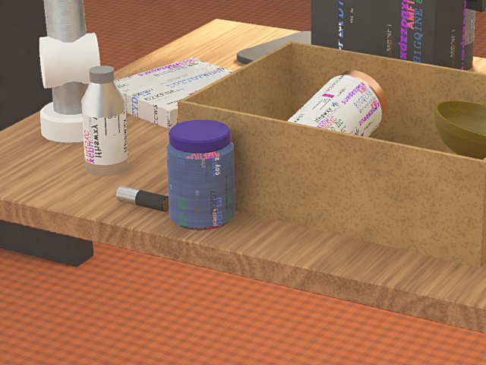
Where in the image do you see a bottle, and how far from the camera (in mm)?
[104, 125], 1800 mm

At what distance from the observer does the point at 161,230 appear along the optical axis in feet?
5.504

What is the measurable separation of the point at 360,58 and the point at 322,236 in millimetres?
305

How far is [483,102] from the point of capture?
1797mm

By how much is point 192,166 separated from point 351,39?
427mm

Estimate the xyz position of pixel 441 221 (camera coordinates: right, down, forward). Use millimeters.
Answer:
(210, 41, 1583)

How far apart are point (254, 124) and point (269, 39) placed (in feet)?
2.217

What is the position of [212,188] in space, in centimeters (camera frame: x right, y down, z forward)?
(-3.4, 0.7, 165.3)

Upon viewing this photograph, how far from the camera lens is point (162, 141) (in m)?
1.932

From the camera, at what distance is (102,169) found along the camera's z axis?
1.823 meters

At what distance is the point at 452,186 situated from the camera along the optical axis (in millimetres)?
1562

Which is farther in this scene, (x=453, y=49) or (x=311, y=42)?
(x=311, y=42)

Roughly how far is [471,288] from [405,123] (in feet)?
1.240

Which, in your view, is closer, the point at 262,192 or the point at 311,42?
the point at 262,192

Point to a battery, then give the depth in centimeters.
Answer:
(143, 198), 172.8 centimeters

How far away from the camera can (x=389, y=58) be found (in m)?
1.849

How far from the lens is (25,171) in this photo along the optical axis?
1845 millimetres

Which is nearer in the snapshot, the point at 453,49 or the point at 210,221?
the point at 210,221

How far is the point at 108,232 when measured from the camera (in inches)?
67.15
